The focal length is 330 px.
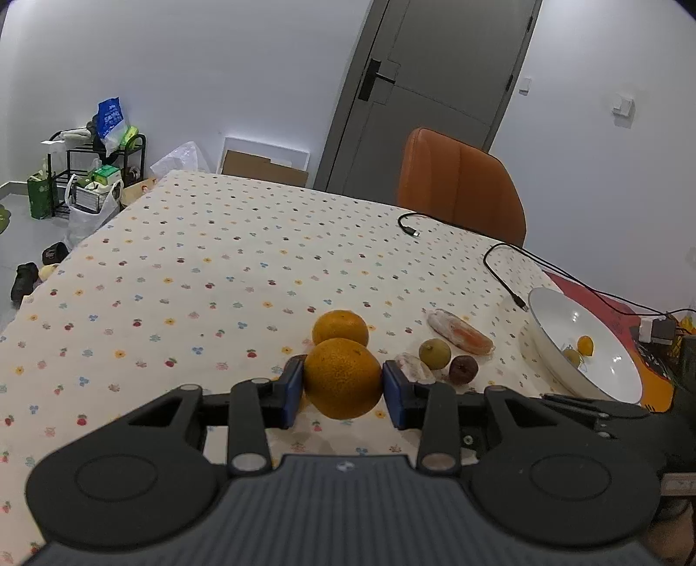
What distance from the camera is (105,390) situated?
0.14m

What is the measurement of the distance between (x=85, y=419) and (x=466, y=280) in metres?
0.42

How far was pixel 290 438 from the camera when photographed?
6.54 inches

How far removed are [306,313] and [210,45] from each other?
1.61 metres

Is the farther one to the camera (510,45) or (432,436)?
(510,45)

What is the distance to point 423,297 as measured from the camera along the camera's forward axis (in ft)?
1.08

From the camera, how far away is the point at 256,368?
0.20 m

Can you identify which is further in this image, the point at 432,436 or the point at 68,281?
the point at 68,281

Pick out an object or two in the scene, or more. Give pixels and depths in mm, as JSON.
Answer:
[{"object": "white bowl", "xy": [609, 375], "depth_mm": 304}, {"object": "small dark red fruit", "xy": [463, 369], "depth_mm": 231}, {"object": "peeled orange-pink segment", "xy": [460, 333], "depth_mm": 273}, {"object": "large orange", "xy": [342, 378], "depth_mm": 125}, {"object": "orange chair", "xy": [457, 187], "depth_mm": 713}, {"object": "small yellow-green fruit", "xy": [434, 353], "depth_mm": 237}]

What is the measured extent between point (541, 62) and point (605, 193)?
2.855 feet

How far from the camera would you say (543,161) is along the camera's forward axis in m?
1.15

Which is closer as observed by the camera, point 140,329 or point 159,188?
point 140,329

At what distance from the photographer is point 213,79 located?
1.24m

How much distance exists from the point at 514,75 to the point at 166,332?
1.93 m

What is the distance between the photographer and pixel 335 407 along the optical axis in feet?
0.41

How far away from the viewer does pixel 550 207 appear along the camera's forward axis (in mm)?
1099

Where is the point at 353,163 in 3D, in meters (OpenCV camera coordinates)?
(0.045, -0.652, 1.572)

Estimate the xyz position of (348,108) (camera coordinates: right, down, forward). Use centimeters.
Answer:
(1.5, -89.0, 140.2)
